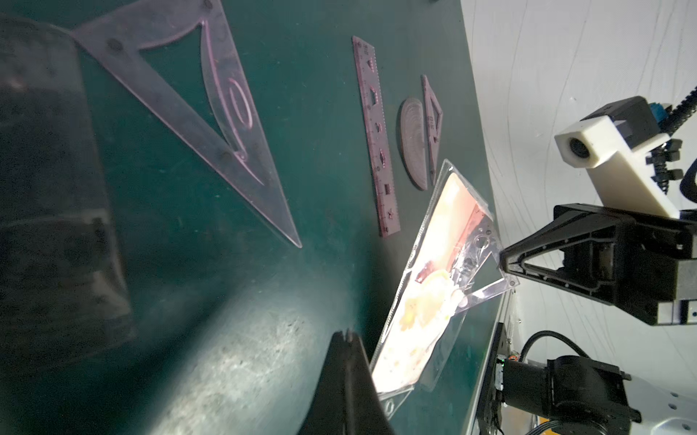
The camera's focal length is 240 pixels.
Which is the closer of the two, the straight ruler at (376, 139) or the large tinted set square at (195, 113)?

The large tinted set square.

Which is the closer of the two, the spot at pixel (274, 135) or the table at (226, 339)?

The table at (226, 339).

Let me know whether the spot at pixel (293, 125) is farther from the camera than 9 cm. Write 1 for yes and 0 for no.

1

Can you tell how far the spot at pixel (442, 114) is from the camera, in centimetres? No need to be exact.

34 cm.

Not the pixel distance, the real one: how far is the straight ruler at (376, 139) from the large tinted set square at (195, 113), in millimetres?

139 mm.

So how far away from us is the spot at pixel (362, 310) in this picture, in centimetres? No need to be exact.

17 cm.

